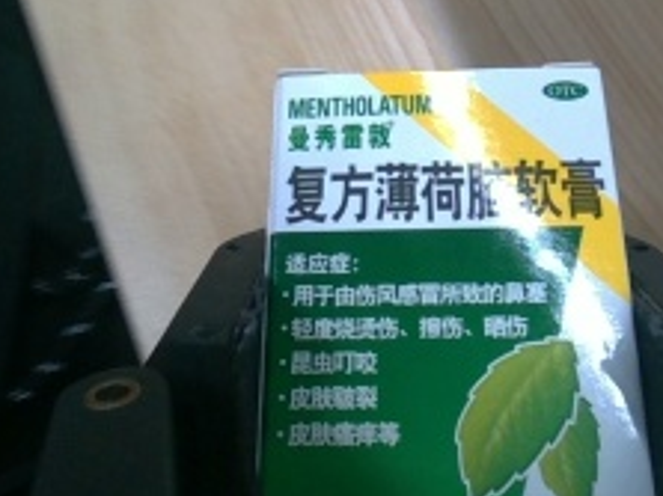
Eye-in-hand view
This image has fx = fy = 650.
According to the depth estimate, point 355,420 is 3.2in from the camera.
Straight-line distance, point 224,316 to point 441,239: 1.2in.
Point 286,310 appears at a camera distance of 3.5in.
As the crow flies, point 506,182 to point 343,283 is 1.1in.
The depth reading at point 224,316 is 3.1in.
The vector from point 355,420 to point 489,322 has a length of 0.9in.
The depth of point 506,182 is 3.5in.
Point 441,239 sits 3.5in from the camera.
